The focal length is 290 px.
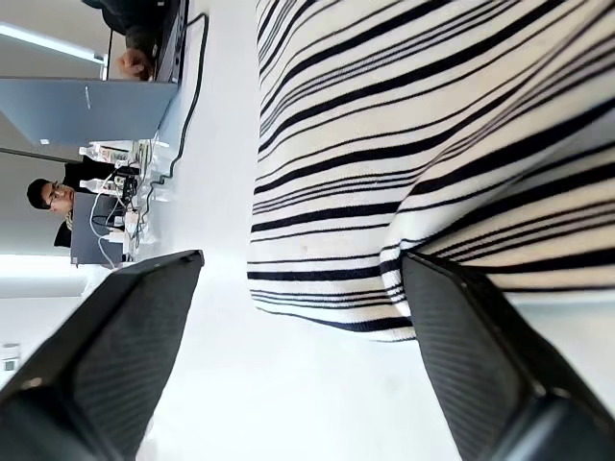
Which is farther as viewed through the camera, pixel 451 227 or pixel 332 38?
pixel 332 38

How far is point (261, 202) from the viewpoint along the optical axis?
17.9 centimetres

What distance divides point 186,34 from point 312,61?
0.47 m

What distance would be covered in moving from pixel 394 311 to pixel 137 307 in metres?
0.08

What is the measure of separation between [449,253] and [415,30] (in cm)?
7.9

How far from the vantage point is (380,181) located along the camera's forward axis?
10.9 centimetres

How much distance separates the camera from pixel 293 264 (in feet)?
0.47

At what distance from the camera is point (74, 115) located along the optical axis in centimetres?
51.7

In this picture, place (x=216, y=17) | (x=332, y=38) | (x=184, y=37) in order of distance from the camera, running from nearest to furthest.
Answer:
(x=332, y=38) < (x=216, y=17) < (x=184, y=37)

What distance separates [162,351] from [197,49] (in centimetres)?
46.2

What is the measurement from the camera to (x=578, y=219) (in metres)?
0.07

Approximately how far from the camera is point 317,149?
0.449 feet

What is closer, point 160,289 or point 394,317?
point 160,289

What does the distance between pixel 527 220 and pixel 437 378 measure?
46 millimetres

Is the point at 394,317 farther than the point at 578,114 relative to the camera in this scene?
Yes

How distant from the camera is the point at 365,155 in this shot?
0.376 ft

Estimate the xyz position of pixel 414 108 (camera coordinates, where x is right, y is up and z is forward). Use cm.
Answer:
(3.6, 4.8, 10.1)

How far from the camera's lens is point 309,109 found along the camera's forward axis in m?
0.14

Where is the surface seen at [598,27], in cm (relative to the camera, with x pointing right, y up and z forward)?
(6.4, 4.9, 6.1)

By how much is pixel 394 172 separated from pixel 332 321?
6.5 centimetres

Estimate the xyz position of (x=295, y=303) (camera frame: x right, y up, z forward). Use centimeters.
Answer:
(-0.7, -2.8, 14.5)

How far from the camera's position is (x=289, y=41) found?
0.542 ft

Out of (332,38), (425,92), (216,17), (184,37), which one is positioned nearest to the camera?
(425,92)
